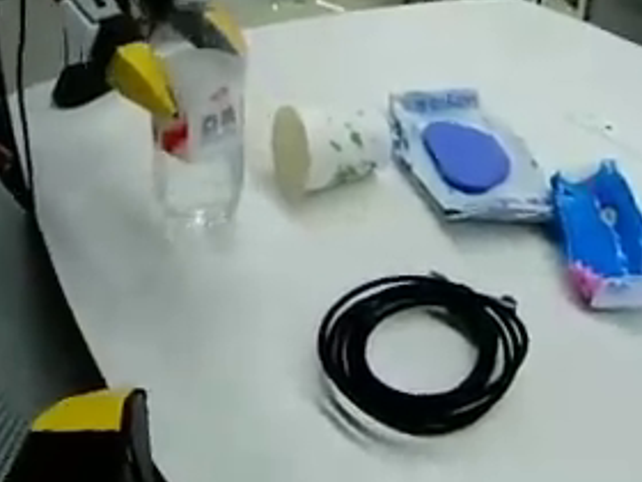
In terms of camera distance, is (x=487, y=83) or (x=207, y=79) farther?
(x=487, y=83)

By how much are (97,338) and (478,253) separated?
0.897 feet

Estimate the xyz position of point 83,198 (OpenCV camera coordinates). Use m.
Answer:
(-0.205, -0.030, 0.379)

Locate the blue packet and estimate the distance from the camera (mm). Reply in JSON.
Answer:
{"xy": [611, 242], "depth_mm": 329}

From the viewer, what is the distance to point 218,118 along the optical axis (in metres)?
0.271

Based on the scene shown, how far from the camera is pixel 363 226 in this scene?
0.370 metres

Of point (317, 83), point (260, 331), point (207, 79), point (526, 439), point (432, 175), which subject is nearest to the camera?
point (526, 439)

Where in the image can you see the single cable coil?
(425, 350)

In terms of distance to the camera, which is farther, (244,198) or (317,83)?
(317,83)

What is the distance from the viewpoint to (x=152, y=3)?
0.286 metres

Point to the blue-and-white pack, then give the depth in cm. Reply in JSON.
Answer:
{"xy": [466, 157], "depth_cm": 42.9}

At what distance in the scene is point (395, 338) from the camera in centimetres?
28.9

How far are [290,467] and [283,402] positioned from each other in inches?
1.52

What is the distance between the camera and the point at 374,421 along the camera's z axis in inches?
9.71

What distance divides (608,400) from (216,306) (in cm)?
25.0

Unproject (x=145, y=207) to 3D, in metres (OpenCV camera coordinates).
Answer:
(-0.143, -0.023, 0.376)

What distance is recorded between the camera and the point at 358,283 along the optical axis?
32.5 centimetres

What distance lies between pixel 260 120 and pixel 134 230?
0.196 meters

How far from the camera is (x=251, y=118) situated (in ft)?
1.614

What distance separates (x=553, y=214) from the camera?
1.176ft
